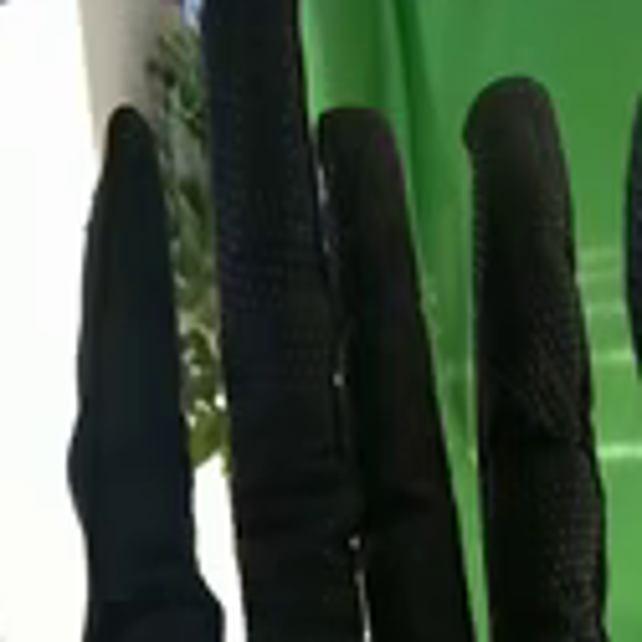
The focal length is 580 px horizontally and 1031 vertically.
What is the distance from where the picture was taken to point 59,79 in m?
2.638

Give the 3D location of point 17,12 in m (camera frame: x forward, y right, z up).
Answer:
(2.687, -1.309, 0.747)

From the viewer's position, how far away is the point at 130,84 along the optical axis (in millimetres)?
2708

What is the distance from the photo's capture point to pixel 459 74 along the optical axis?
1200 millimetres

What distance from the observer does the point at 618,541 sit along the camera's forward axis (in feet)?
3.698

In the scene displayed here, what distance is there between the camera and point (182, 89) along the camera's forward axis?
8.926ft

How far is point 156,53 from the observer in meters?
2.794

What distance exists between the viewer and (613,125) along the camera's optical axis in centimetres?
110.0

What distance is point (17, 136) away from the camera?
273.8cm

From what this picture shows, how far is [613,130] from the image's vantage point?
3.608ft
